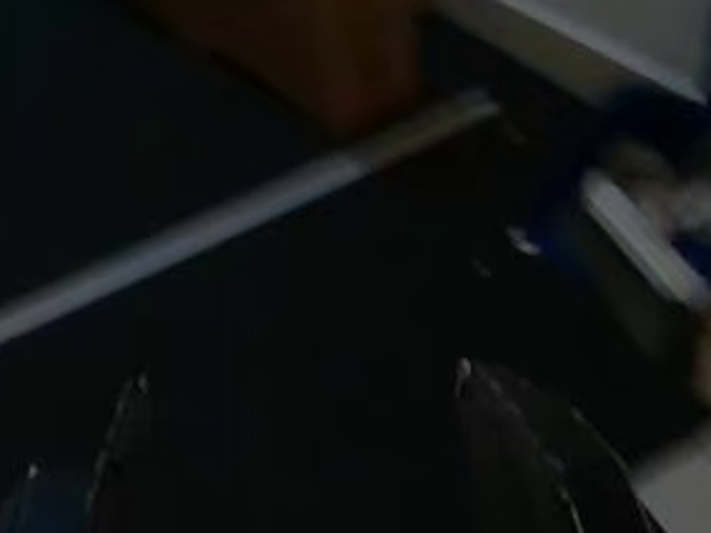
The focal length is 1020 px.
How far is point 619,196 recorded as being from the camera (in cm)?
110.8

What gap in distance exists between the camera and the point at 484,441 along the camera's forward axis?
5.34 inches

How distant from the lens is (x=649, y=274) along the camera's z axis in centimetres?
105.7

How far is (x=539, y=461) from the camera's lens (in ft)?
0.301

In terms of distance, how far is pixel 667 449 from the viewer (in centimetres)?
97.5

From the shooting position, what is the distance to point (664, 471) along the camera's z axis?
3.148ft

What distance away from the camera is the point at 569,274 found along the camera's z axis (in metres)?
1.149

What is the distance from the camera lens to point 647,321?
1.072 meters
